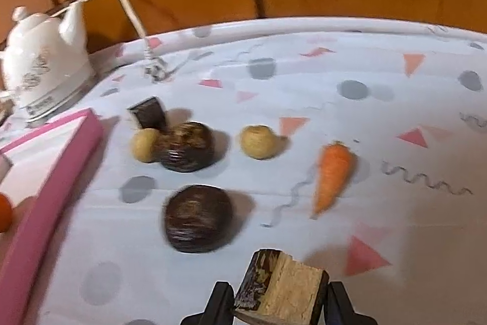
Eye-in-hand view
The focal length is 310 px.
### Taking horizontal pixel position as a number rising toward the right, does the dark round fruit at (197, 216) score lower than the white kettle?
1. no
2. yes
1.

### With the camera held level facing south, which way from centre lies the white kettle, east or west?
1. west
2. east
2.

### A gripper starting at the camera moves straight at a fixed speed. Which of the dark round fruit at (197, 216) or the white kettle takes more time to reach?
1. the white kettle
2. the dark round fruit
1.

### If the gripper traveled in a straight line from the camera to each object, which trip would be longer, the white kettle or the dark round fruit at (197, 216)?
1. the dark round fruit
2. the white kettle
2.

